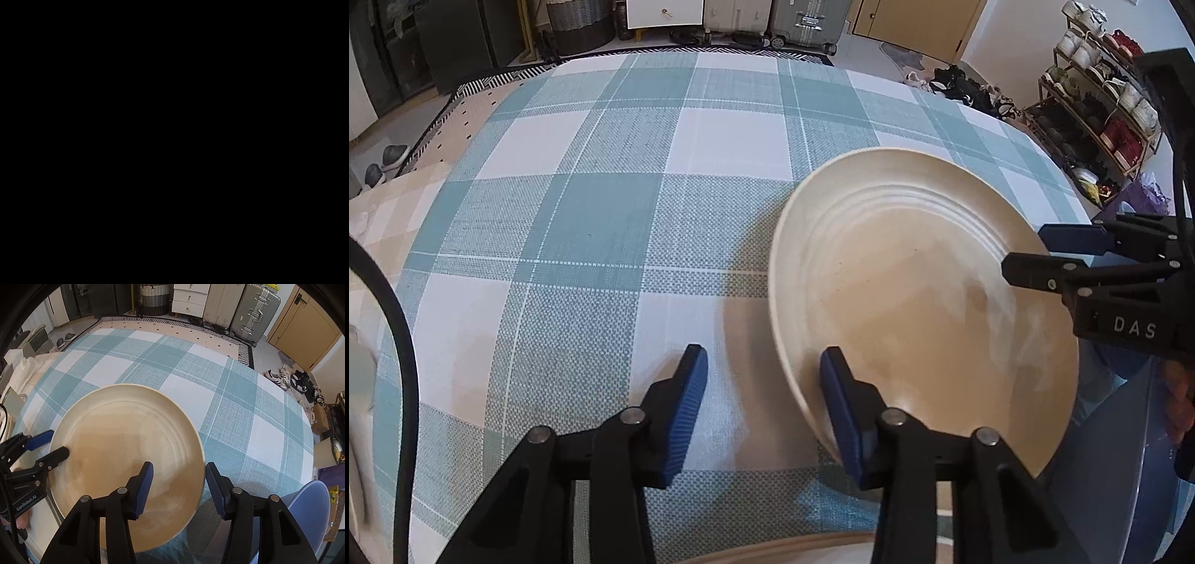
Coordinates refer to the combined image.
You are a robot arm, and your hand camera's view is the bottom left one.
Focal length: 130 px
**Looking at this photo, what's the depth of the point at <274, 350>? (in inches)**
52.3 inches

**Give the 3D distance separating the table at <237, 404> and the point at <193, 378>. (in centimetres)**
8.8 centimetres

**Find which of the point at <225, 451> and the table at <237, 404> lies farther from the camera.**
the table at <237, 404>

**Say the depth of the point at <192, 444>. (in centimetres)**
13.5 centimetres

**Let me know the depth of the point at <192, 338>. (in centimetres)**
107.8 centimetres

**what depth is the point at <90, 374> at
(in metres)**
0.200 metres

